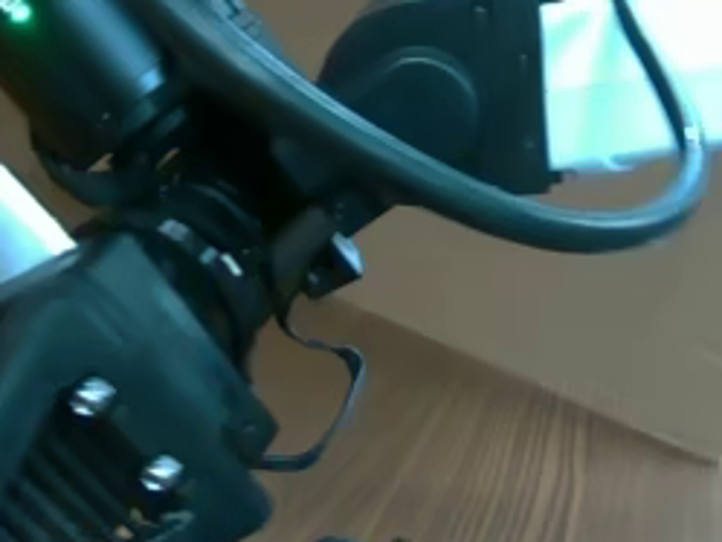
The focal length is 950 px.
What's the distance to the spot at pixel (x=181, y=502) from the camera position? 19.0 centimeters
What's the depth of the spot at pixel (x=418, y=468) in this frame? 74.2 centimeters
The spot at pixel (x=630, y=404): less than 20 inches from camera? no
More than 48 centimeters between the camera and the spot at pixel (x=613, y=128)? no
